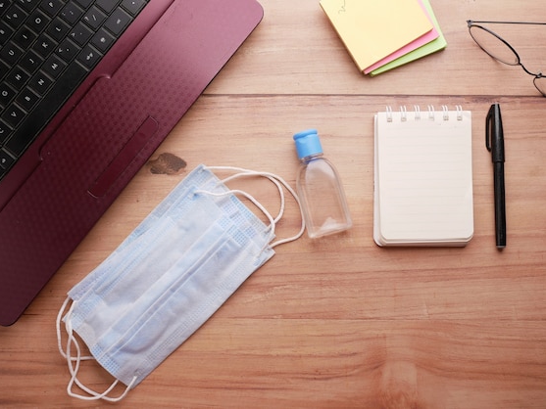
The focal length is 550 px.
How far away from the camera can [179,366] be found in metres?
0.75

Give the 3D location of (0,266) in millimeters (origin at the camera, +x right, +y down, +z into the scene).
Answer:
(-347, 79, 698)

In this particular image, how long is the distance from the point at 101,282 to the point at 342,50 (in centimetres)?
47

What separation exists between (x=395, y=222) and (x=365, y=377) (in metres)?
0.21

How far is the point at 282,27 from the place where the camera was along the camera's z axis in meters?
0.78

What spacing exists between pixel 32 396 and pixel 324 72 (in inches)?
23.8

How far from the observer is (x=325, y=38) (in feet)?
2.56

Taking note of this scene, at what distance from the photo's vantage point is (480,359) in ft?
2.45

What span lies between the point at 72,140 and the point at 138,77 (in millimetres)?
118

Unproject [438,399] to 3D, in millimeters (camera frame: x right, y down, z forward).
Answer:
(224, 264, 743)

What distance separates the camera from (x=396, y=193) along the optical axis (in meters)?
0.76

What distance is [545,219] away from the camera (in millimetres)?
763

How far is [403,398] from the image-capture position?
74 cm

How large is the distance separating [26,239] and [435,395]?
0.58 metres

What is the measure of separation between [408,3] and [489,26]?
0.40ft

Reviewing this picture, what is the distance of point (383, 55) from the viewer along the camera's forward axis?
0.76m

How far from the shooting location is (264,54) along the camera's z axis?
778mm

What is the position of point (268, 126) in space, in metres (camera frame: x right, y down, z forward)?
(-0.01, -0.11, 0.77)
